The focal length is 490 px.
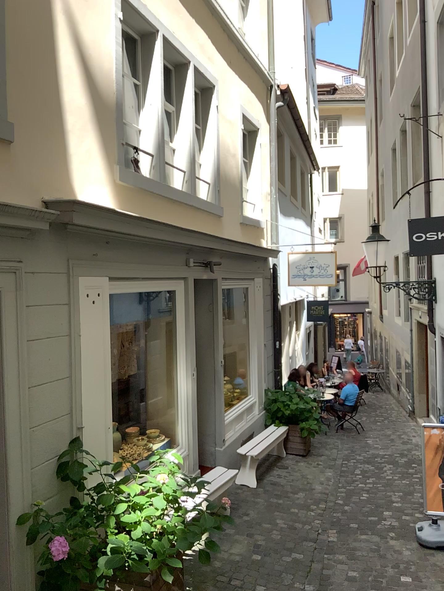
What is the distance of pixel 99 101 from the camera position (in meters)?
4.05

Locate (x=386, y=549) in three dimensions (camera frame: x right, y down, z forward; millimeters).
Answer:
(1519, 2383, 4590)

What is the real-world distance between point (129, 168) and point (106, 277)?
1.07 meters

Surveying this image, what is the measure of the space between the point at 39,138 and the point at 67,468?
7.47ft

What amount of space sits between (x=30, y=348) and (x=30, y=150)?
1.31 metres

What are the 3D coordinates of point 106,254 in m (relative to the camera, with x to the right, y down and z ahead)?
(-0.97, -0.33, 4.11)

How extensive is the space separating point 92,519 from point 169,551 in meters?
0.54

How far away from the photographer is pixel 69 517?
10.6 ft

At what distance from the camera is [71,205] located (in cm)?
341

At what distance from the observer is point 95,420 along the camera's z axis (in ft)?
12.9

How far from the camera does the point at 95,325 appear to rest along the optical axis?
155 inches

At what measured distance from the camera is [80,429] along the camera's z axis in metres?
3.76

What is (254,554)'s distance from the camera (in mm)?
4504

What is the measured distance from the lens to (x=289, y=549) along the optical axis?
459 centimetres

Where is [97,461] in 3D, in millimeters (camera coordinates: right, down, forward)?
(-919, 1229, 3605)

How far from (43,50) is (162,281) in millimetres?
2265

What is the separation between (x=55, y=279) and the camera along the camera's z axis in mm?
3475
